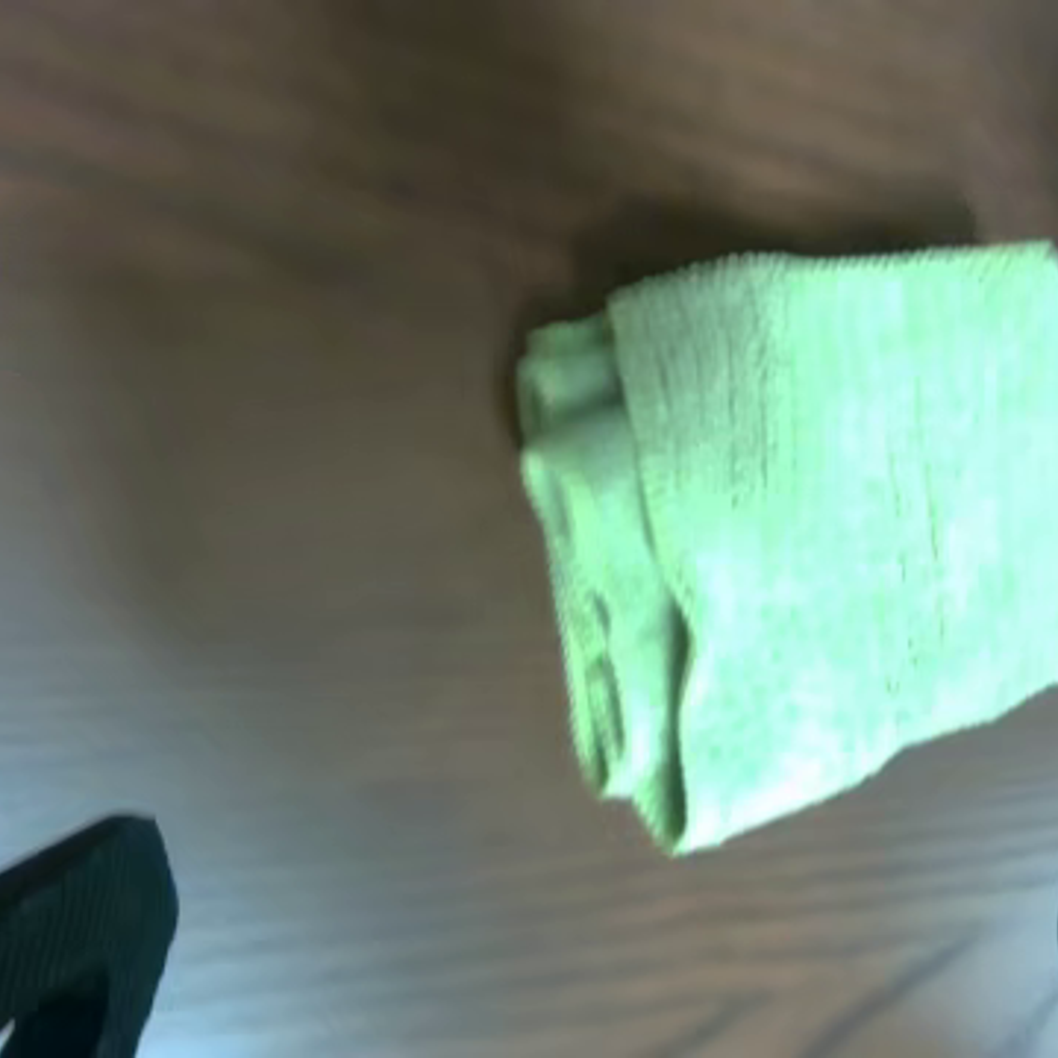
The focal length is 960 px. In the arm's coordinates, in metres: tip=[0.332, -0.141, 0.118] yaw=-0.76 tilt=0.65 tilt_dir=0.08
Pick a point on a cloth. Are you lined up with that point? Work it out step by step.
Cloth: at (800, 412)
Going straight down, the gripper lands at: (345, 687)
Error right in the image ~ 0.090 m
Error up in the image ~ 0.061 m
Image right, in the arm's axes = (cos(yaw), sin(yaw)) = (cos(-0.76), sin(-0.76)) = (0.725, -0.689)
Image up, in the arm's axes = (-sin(yaw), cos(yaw)) = (0.689, 0.725)
Move = error right * image right + error up * image up = 0.090 * (0.725, -0.689) + 0.061 * (0.689, 0.725) = (0.107, -0.018) m
Target = tip + move = (0.332, -0.141) + (0.107, -0.018) = (0.439, -0.159) m
Distance to move = sqrt(0.107**2 + (-0.018)**2) = 0.109 m
Lined up (within 0.02 m)? 0.109 >= 0.02, so no
